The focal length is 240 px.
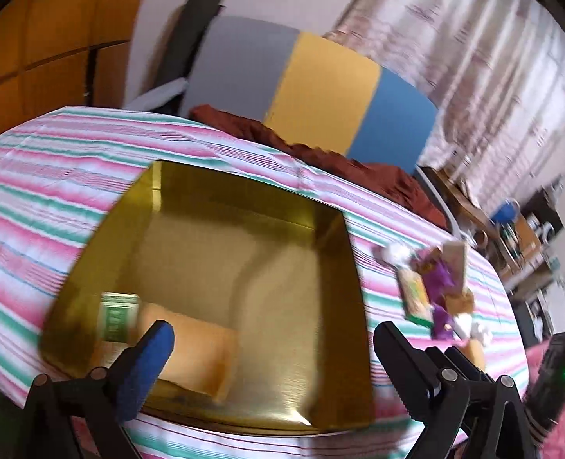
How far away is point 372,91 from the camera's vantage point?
2.833 feet

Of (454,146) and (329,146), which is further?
(454,146)

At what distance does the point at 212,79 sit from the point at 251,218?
2.678ft

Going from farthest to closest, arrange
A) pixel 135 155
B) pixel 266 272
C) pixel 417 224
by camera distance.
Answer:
1. pixel 417 224
2. pixel 135 155
3. pixel 266 272

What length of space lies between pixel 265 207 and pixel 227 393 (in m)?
0.241

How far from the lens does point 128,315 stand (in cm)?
15.3

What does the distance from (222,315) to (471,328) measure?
0.490 metres

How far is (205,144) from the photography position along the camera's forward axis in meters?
0.430

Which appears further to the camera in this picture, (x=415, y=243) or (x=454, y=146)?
(x=454, y=146)

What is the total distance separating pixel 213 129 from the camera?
18.72 inches

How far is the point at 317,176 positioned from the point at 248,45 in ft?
2.343

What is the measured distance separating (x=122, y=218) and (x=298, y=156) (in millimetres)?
416

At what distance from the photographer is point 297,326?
24.3 centimetres

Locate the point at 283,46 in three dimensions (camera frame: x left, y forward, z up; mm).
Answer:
(-11, 768, 746)

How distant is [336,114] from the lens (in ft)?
2.987

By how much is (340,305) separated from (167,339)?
0.214 metres

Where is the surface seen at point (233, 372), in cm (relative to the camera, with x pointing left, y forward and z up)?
(4.3, 18.4, -12.7)

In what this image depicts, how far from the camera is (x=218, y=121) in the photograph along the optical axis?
1.743ft

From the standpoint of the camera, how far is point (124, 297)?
0.530 feet

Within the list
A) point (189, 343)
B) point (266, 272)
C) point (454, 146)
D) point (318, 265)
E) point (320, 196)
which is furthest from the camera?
point (454, 146)

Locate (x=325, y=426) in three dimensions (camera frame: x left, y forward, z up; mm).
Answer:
(-43, 167, -183)

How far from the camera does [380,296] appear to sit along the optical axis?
0.318 m
